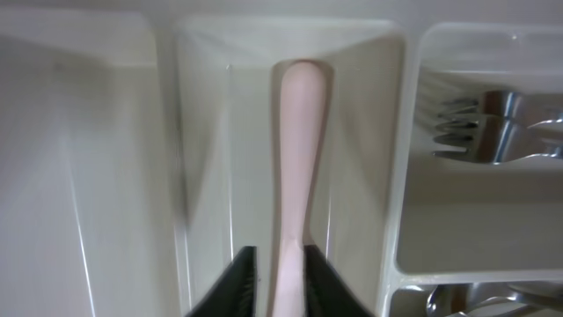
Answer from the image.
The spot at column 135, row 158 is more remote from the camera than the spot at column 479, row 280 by 2 centimetres.
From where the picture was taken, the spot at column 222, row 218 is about 15 centimetres away.
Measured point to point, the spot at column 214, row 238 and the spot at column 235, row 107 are 7 centimetres apart.
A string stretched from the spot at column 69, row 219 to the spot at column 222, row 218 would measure 8 centimetres.
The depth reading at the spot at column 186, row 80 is 13 centimetres.
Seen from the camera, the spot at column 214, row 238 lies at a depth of 16 centimetres.
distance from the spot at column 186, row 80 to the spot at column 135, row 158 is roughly 5 centimetres
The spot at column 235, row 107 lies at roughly 14 centimetres from the camera.
